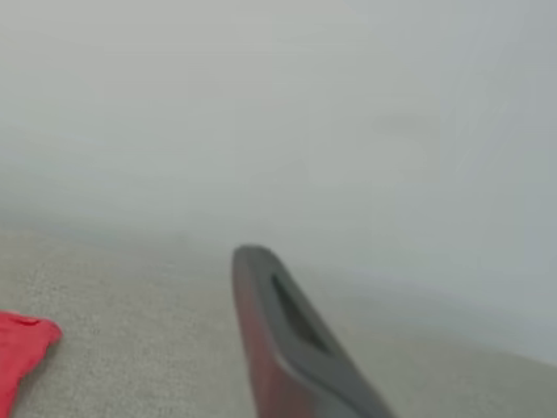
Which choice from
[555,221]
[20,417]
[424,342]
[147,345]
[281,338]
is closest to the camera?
[281,338]

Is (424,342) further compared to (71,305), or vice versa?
(424,342)

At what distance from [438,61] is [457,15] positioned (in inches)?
1.22

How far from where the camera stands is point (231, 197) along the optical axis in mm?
533

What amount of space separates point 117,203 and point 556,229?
1.096ft

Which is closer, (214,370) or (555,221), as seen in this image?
(214,370)

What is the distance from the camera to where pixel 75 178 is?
1.734ft

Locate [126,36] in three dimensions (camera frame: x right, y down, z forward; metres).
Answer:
(-0.107, -0.125, 0.453)

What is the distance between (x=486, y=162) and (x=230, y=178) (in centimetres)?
18.0

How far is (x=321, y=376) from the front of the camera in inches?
3.31

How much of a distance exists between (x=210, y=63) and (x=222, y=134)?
58 mm

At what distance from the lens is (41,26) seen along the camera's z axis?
450mm

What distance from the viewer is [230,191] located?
529 millimetres

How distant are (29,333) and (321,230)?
11.01 inches

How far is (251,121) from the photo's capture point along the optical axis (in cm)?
49.1

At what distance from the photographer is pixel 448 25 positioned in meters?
0.448

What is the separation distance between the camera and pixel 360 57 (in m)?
0.461

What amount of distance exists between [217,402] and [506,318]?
33.3 cm

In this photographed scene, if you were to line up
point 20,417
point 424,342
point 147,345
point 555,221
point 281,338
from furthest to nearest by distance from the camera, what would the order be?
point 555,221, point 424,342, point 147,345, point 20,417, point 281,338

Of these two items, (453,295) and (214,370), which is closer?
(214,370)

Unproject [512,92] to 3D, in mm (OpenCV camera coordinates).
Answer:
(147, -76, 473)

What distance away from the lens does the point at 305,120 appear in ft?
1.608

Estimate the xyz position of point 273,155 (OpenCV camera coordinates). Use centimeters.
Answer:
(-0.5, -4.1, 50.9)
